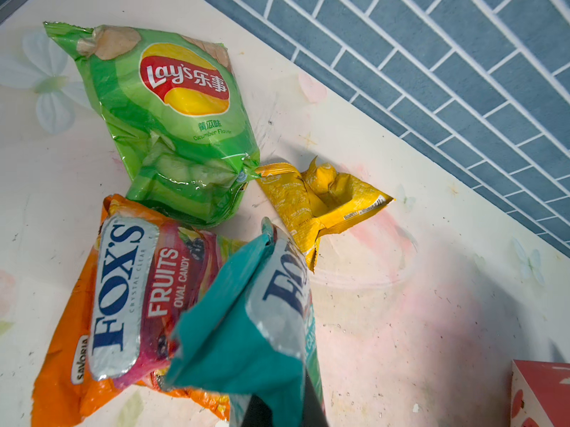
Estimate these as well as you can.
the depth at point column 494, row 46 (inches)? 13.0 in.
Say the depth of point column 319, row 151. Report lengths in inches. 13.9 in.
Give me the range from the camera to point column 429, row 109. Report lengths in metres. 0.415 m.
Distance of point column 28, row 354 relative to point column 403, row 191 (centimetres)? 47.7 cm.
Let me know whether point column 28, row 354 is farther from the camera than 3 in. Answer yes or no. Yes.
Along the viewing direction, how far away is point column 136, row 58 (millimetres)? 197 mm.
